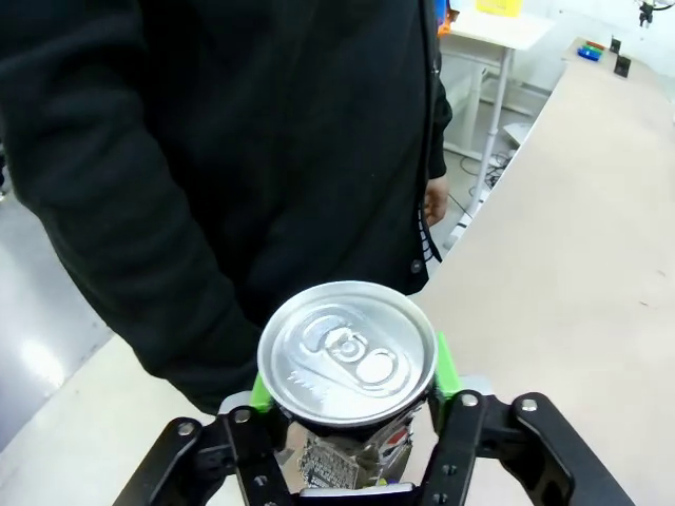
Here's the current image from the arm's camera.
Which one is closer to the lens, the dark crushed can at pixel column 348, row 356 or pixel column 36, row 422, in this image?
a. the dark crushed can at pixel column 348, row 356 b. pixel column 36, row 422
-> a
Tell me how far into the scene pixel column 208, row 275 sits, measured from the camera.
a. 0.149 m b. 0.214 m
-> b
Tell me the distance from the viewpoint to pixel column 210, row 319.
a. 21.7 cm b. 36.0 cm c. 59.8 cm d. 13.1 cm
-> a
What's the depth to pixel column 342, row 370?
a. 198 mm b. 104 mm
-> b
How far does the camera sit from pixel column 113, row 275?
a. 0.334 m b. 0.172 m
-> b
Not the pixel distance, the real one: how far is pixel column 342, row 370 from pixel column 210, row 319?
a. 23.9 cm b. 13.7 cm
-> b
